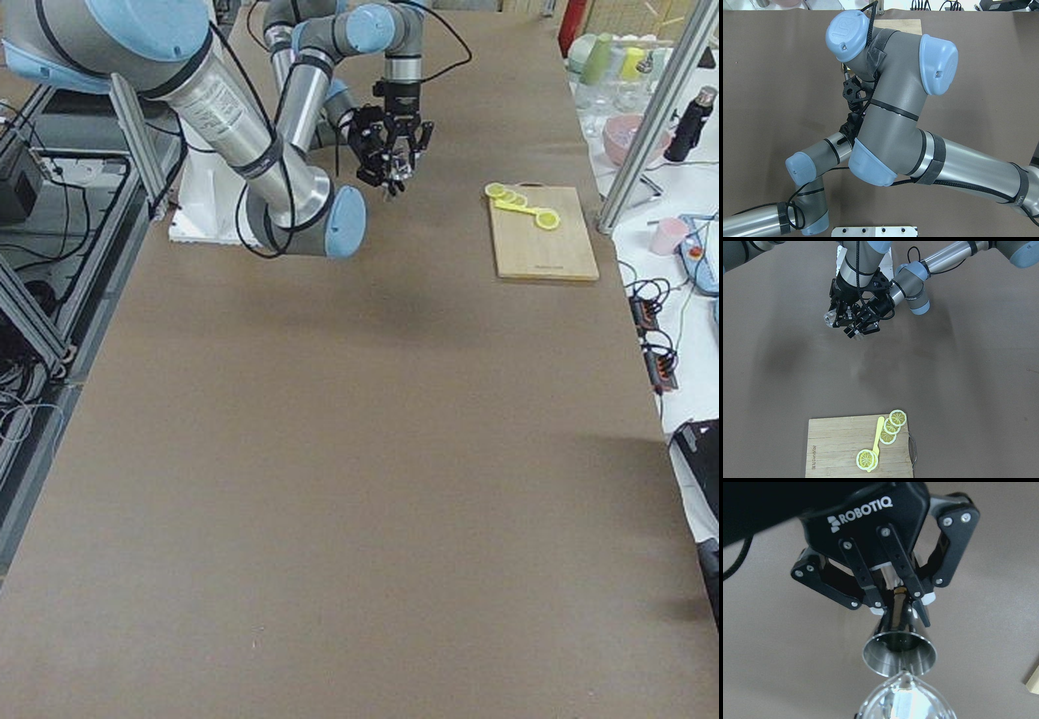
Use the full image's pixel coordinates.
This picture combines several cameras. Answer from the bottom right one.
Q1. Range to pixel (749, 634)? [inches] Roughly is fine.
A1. 16

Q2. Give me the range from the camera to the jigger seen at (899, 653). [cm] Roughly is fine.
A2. 16

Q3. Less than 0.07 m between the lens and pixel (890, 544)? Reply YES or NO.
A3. NO.

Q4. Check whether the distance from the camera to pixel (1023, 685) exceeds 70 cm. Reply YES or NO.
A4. NO.

